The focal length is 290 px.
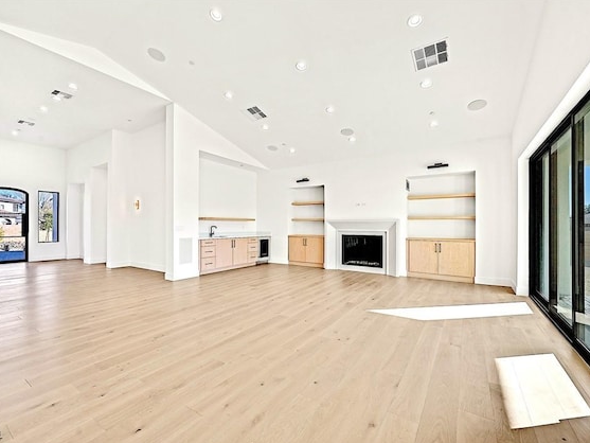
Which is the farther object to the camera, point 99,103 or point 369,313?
point 99,103

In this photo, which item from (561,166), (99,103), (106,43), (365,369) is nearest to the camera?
(365,369)

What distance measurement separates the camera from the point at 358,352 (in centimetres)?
262

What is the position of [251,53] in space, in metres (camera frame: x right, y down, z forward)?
(-0.68, -2.57, 4.36)

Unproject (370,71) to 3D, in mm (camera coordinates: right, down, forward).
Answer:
(1141, -2300, 4466)

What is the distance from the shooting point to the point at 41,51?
4303mm

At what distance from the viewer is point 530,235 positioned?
494 centimetres

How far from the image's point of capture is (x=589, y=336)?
275 cm

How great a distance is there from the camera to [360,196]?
7290 millimetres

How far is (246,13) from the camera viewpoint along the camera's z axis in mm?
3701

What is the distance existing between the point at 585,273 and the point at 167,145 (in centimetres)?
669

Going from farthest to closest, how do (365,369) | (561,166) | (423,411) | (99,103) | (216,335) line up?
(99,103) > (561,166) > (216,335) > (365,369) > (423,411)

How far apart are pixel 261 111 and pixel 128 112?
10.6 feet

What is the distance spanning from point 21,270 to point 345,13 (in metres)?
8.94

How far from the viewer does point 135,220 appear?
778cm

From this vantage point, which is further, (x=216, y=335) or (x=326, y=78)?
(x=326, y=78)

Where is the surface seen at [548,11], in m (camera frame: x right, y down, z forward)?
(2.59, -2.16, 3.09)

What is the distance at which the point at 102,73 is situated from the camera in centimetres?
489

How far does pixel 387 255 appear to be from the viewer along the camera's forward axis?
22.5 feet

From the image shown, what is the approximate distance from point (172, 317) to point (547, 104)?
193 inches

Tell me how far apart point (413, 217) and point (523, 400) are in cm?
505

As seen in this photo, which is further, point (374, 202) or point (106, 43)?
point (374, 202)

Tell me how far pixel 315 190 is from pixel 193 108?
394cm
